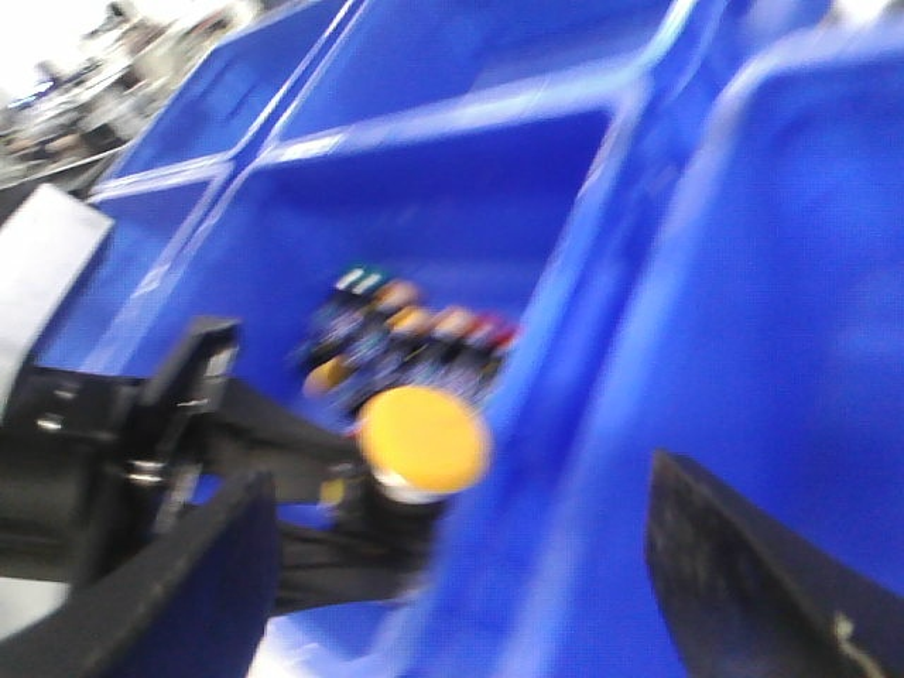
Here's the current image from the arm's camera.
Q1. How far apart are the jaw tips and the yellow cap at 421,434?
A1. about 8.1 cm

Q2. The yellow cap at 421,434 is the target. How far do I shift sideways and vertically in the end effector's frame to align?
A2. 1.0 cm left, then 2.8 cm down

